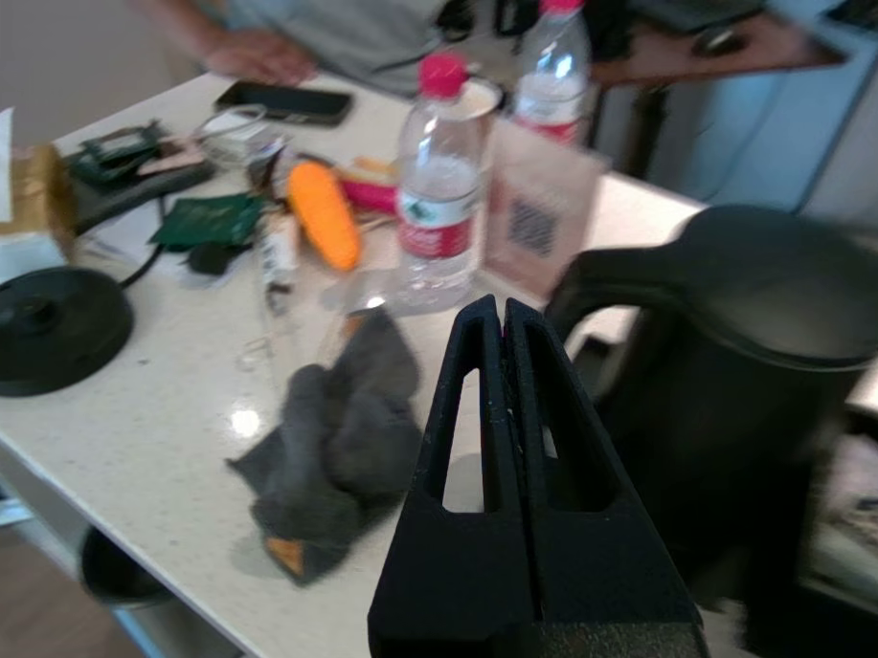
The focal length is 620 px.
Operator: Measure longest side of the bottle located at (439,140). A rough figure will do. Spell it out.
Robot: twenty-one centimetres
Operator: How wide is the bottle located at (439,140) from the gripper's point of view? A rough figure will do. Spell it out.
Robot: six centimetres
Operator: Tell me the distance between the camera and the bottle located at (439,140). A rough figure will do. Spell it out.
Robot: forty-five centimetres
